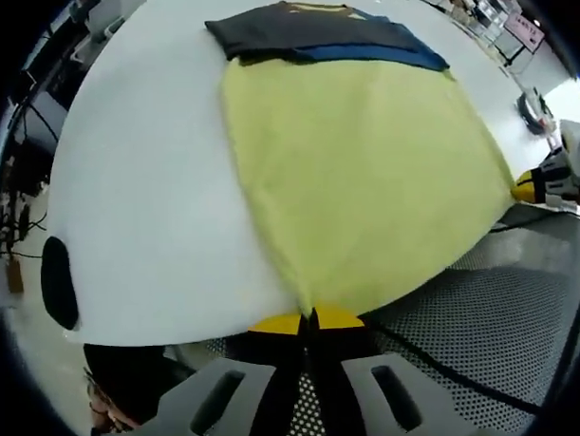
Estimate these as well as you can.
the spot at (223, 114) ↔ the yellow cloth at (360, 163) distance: 0.116 m
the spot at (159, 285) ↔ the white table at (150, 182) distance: 0.078 m
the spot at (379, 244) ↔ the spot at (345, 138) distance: 0.085 m
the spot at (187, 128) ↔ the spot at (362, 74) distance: 0.178 m
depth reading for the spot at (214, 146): 0.137 m
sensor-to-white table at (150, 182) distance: 0.129 m
